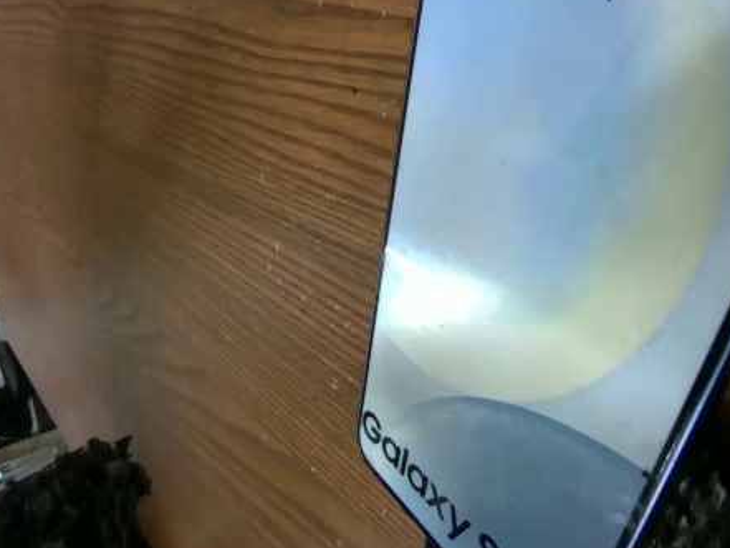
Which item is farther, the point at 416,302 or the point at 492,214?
the point at 416,302

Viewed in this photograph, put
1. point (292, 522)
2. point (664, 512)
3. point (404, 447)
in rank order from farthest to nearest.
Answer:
point (292, 522) > point (404, 447) > point (664, 512)

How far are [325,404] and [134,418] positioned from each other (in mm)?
224

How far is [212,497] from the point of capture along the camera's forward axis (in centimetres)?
27.4

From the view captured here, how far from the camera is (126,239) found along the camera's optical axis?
11.30 inches

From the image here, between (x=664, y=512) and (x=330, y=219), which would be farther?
(x=330, y=219)

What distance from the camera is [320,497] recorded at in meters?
0.192

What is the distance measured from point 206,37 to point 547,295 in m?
0.149

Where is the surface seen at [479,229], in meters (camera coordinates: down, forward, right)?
(-0.009, 0.106, 0.023)

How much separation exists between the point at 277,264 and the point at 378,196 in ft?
0.184

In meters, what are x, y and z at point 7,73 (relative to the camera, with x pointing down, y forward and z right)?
(-0.149, 0.413, -0.265)

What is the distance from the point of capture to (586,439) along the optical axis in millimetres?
96

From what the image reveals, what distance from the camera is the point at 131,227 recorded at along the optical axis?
27.9cm

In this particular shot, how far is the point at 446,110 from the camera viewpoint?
0.106 m

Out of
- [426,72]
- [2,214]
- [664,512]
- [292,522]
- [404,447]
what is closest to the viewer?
[664,512]

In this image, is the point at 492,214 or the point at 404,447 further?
the point at 404,447

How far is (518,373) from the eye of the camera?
105 millimetres

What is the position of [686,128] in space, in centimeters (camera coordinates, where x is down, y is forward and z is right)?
(-2.1, 7.3, 4.6)

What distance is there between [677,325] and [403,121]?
0.224 feet

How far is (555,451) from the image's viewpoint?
4.00 inches

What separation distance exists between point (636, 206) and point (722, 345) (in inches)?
0.97

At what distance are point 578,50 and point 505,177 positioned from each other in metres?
0.025

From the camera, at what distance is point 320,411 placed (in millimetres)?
180
